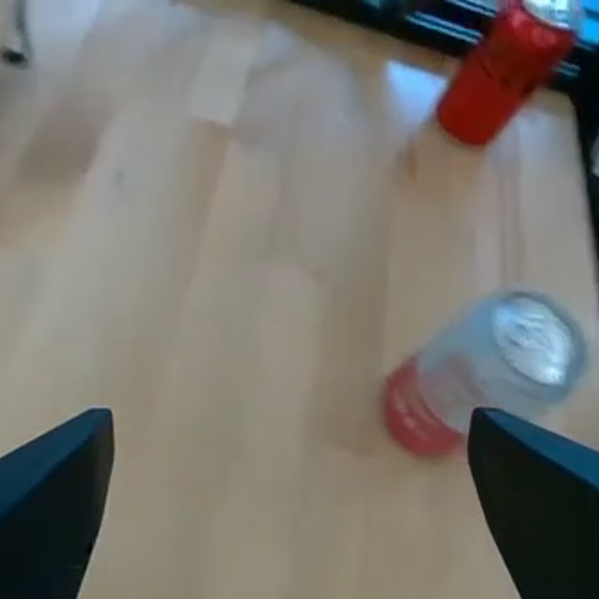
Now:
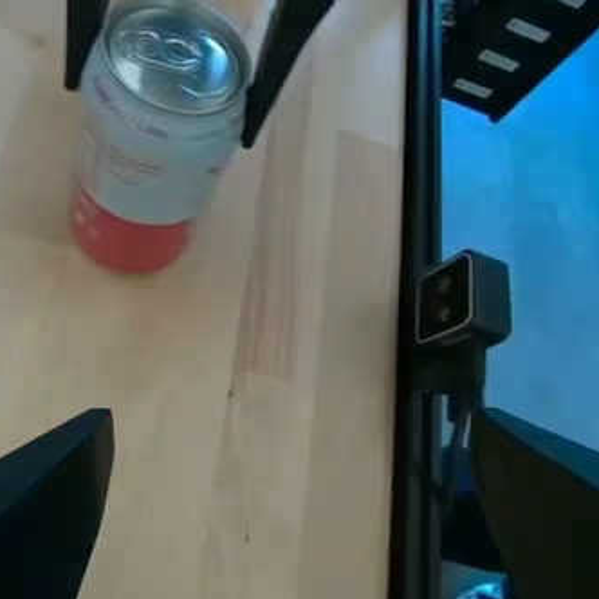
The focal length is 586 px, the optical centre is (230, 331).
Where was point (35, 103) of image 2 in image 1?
[329, 328]
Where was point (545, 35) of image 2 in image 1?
out of view
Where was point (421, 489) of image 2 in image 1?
out of view
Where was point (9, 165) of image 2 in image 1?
[320, 384]
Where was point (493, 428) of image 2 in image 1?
on the gripper
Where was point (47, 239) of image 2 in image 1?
[357, 447]
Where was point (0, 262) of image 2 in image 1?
[327, 469]
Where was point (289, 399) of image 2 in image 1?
hidden
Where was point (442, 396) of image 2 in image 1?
out of view
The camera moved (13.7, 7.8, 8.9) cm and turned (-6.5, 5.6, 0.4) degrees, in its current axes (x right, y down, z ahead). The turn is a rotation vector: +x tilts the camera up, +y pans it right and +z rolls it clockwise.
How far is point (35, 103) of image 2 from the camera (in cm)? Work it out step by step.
Match in image 1: (329, 328)
Lens distortion: small
With the camera's turn undone = (329, 328) rotated by (6.5, -5.6, -0.4) degrees = (271, 261)
Parallax in x = 271 - 35 = 236 px
Pixels from centre = 271 - 230 = 41 px
Depth = (focal length × move right - pixels from centre × move ahead) / parallax = (586 × 13.7 - 41 × 8.9) / 236 = (8028.2 - 364.9) / 236 = 7663.3 / 236 = 32.5 cm
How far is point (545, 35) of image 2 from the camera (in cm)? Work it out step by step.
Match in image 1: out of view, so can't triangulate
Estimated depth ≈ 60.5 cm
